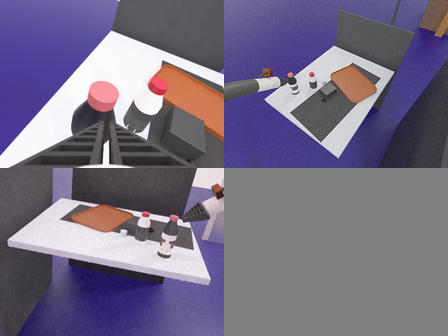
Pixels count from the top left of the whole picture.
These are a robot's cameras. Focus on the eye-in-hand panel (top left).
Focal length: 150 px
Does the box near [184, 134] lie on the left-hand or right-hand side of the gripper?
It's right for the box near [184, 134].

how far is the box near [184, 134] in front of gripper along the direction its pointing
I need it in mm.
146 millimetres or so.

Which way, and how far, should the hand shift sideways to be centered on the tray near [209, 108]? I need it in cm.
From here, 30.3 centimetres to the right.

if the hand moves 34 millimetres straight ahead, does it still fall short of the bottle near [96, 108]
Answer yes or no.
no

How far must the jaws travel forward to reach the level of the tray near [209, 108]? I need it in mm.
That'd be 296 millimetres.

